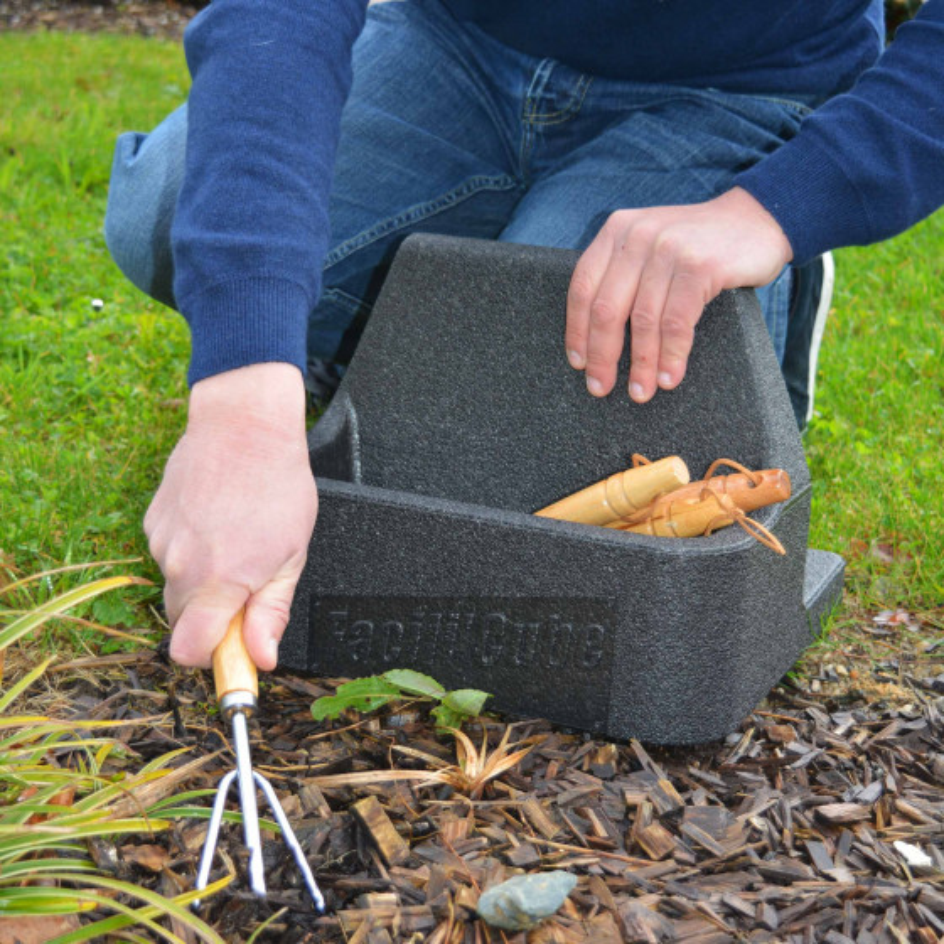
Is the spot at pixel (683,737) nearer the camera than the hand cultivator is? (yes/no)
No.
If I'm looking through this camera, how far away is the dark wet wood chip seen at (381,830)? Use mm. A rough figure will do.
Estimated at 1047 millimeters.
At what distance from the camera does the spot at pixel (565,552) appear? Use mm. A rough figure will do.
Looks like 1135 millimeters.
